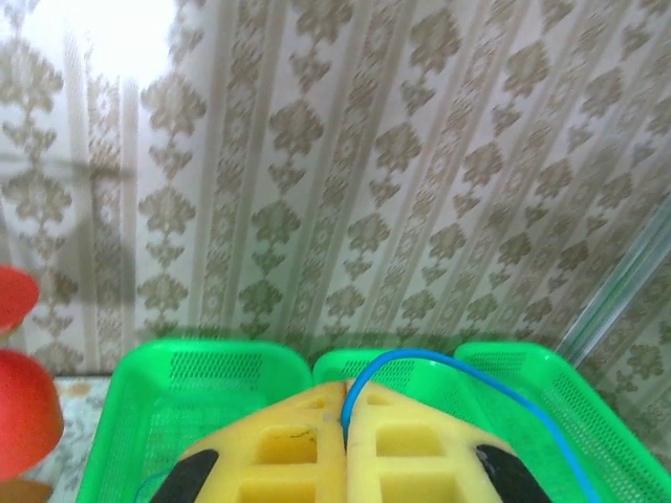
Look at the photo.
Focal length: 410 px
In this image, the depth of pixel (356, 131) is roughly 0.523 metres.
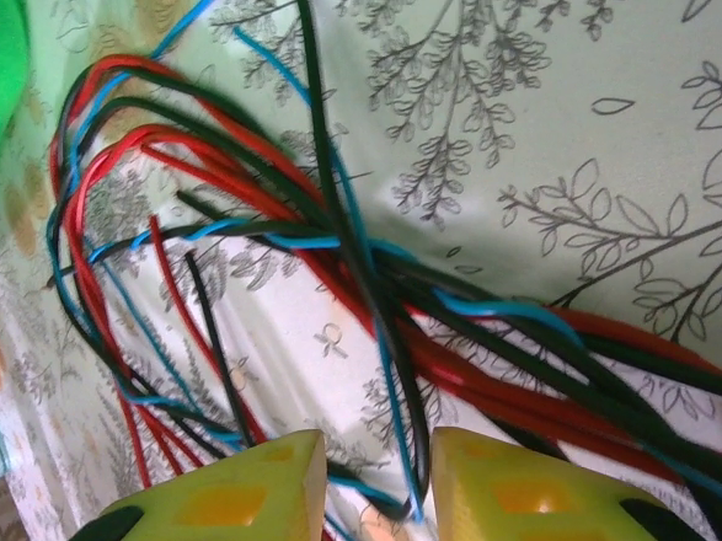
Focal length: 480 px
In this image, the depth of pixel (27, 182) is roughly 0.241 metres.
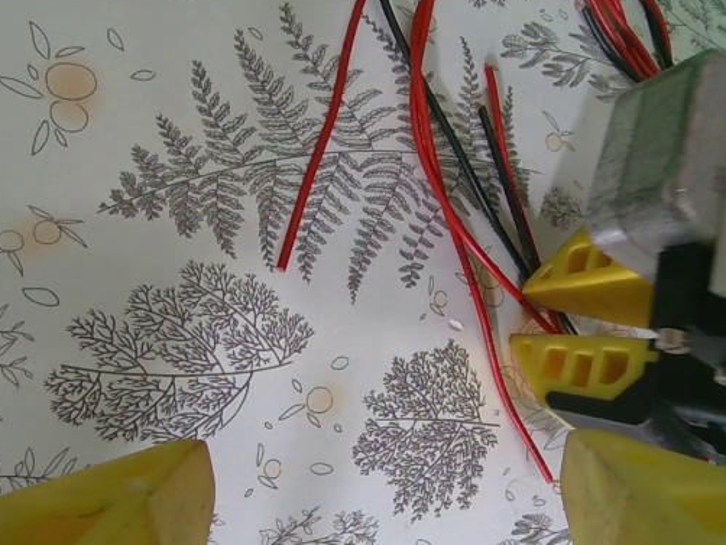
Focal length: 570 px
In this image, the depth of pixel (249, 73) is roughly 0.181 metres.
